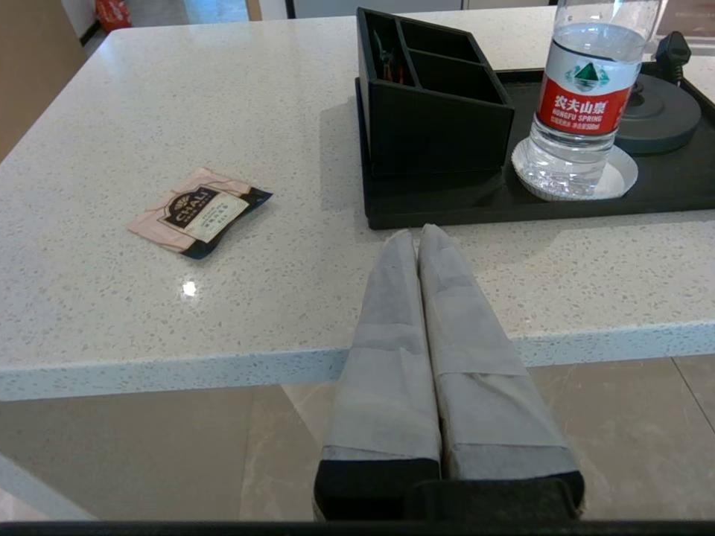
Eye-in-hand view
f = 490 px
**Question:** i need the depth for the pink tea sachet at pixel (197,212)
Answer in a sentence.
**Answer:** The pink tea sachet at pixel (197,212) sits about 40.4 centimetres away.

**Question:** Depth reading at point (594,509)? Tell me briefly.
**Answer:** 101.1 centimetres or so.

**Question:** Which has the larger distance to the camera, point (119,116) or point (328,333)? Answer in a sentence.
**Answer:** Point (119,116) is farther.

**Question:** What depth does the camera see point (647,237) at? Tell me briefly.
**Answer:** Estimated at 37.0 centimetres.

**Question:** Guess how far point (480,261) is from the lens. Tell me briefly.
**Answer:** Approximately 35.9 centimetres.

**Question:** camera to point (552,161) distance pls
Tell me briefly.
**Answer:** Roughly 37.9 centimetres.

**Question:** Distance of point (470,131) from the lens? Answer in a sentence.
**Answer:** The camera is 39.9 centimetres from point (470,131).

